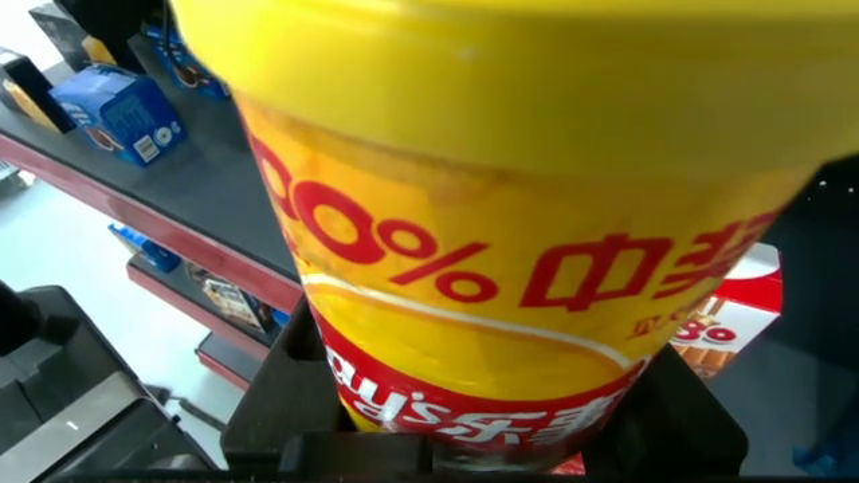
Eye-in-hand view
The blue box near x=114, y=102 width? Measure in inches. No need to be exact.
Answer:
I'd say 6 inches.
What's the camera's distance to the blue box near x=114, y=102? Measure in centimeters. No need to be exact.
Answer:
About 54 centimeters.
